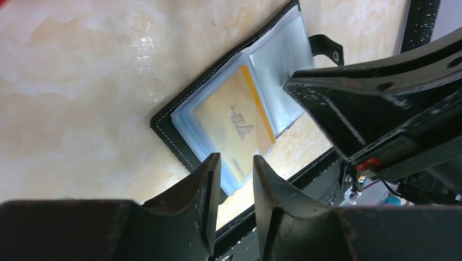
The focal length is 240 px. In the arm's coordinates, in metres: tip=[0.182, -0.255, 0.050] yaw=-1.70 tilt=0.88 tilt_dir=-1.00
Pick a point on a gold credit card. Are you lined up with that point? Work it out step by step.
Gold credit card: at (231, 117)
Spot straight below the gripper: (208, 147)
Error right in the image ≈ 0.022 m
Error up in the image ≈ 0.020 m
Image right, in the arm's axes = (cos(yaw), sin(yaw)) = (cos(-1.70), sin(-1.70)) = (-0.129, -0.992)
Image up, in the arm's axes = (-sin(yaw), cos(yaw)) = (0.992, -0.129)
Move = error right × image right + error up × image up = 0.022 × (-0.129, -0.992) + 0.020 × (0.992, -0.129) = (0.017, -0.024) m
New position = tip + move = (0.182, -0.255) + (0.017, -0.024) = (0.199, -0.279) m
Distance to move = √(0.017² + (-0.024)²) = 0.029 m
Lined up (within 0.02 m)? 0.029 ≥ 0.02, so no
